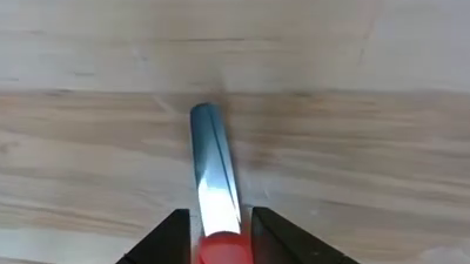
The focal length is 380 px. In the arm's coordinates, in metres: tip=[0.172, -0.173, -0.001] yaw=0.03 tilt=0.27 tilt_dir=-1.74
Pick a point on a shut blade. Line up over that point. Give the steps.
Shut blade: pixel (209, 168)
Where the gripper would land: (225, 209)
Offset right in the picture ≈ -0.006 m
Offset up in the picture ≈ 0.013 m
Picture right, in the arm's axes = (cos(yaw), sin(yaw)) = (cos(0.03), sin(0.03)) = (1.000, 0.030)
Picture up, in the arm's axes = (-sin(yaw), cos(yaw)) = (-0.030, 1.000)
Move = offset right × picture right + offset up × picture up = -0.006 × (1.000, 0.030) + 0.013 × (-0.030, 1.000) = (-0.006, 0.013) m
Goal = tip + move = (0.172, -0.173) + (-0.006, 0.013) = (0.166, -0.160) m
Length of the move = √((-0.006)² + 0.013²) = 0.014 m
Lined up to begin with (within 0.02 m)? 0.014 < 0.02, so yes
